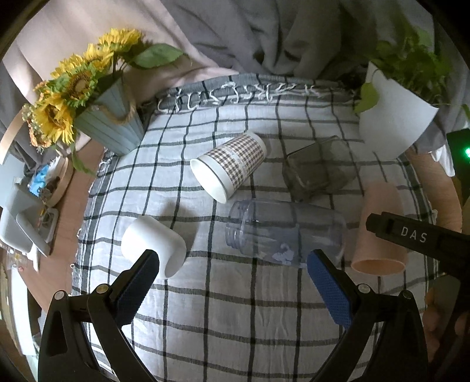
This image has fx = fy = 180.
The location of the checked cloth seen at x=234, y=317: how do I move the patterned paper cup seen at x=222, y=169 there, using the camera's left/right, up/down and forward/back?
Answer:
Right by 1.4 cm, down by 18.1 cm, back by 2.3 cm
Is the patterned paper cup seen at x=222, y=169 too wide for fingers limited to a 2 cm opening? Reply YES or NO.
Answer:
YES
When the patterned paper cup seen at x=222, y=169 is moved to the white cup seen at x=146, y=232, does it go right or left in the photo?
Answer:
Left
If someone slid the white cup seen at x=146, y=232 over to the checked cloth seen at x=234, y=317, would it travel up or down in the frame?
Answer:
Down
